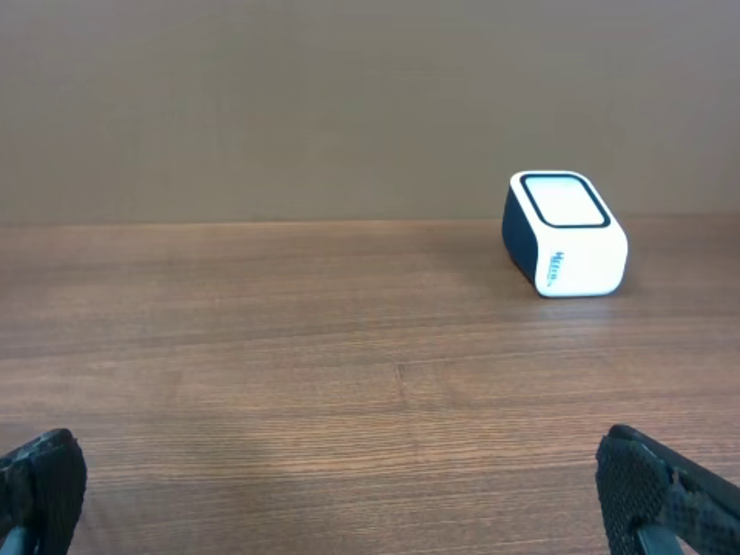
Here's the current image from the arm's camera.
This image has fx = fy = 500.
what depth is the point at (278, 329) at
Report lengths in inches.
Approx. 16.7 inches
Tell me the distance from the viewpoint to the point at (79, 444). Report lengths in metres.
Approx. 0.087 metres
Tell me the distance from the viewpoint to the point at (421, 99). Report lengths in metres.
Approx. 0.569 metres
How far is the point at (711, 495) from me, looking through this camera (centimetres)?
Approx. 7.2 centimetres
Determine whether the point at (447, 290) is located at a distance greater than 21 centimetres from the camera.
Yep
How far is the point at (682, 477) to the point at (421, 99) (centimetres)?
Approx. 54.4 centimetres
